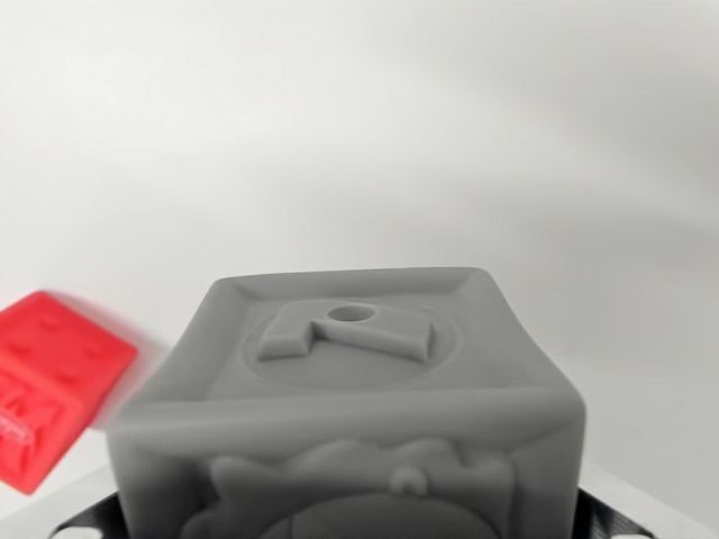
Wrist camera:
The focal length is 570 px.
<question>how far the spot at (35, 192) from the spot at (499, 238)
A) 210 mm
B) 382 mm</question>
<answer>A</answer>
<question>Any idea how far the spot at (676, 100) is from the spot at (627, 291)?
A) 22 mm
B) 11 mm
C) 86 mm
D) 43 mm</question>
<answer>C</answer>
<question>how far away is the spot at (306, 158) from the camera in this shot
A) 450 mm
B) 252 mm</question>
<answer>B</answer>
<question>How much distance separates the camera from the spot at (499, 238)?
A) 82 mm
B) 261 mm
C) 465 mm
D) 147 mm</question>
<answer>B</answer>
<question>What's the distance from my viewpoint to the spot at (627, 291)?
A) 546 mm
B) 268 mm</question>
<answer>B</answer>
